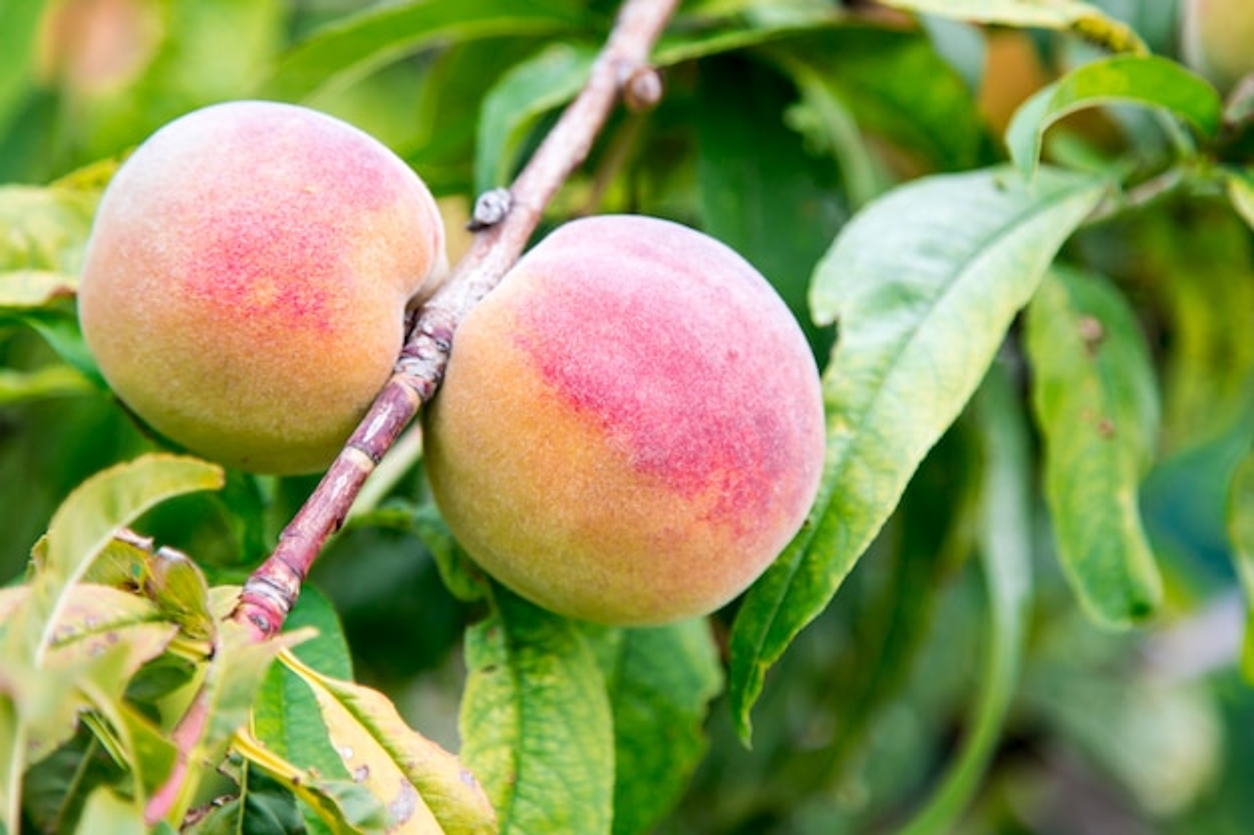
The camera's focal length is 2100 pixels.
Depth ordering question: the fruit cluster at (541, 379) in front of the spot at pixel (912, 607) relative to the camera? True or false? True.
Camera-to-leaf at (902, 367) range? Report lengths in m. 0.366 metres.
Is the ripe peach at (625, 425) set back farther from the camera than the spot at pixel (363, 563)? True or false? False.
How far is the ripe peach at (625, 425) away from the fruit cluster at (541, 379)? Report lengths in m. 0.015 metres.
